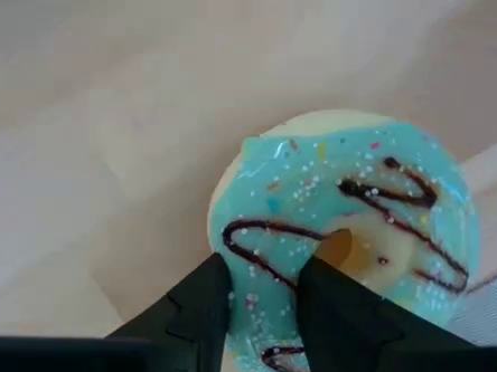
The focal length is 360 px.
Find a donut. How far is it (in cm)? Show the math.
Location: (343, 189)
Opposite edges: (233, 286), (463, 181)
Apparent size = sqrt((463 - 233)**2 + (286 - 181)**2) = 253 px
Physical size ~ 6.4 cm
Depth = focal length * physical size / apparent size = 360 * 6.4 / 253 = 9.1 cm
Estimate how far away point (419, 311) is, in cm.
9.8
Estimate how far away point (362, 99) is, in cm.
12.5
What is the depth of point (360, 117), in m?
0.089
